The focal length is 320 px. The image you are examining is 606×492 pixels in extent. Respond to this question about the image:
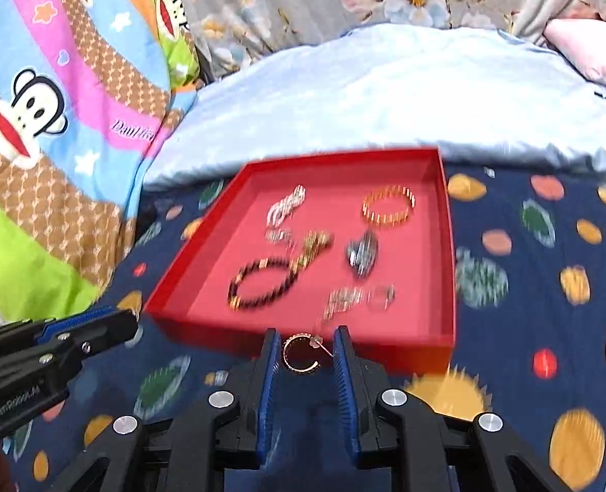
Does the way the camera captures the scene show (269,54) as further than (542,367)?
Yes

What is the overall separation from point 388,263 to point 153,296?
21.0cm

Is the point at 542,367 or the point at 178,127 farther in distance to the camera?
the point at 178,127

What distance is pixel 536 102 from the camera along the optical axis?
40.7 cm

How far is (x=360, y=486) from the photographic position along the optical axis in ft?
0.49

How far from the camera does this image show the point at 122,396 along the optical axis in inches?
9.44

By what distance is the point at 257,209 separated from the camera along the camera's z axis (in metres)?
0.40

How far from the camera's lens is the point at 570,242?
23.2cm

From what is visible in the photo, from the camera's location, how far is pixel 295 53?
3.132 ft

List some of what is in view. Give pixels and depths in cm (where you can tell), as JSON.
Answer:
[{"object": "pale blue pillow", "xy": [409, 96], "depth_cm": 49.1}, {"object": "navy planet-print sheet", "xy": [562, 326], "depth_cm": 18.0}, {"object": "monkey-print blanket", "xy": [24, 110]}]

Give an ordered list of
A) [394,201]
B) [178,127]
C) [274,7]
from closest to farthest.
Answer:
[394,201] < [178,127] < [274,7]

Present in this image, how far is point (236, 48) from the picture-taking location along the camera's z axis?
1.05 meters

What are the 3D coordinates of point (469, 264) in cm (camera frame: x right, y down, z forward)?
(14.5, 1.5, 25.1)

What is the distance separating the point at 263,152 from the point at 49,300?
0.40 m

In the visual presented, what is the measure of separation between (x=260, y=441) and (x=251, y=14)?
1.26 metres

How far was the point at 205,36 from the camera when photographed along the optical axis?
0.95 meters

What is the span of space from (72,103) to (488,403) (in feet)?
2.69

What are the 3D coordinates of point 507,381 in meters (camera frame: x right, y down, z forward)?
(0.140, 0.091, 0.169)
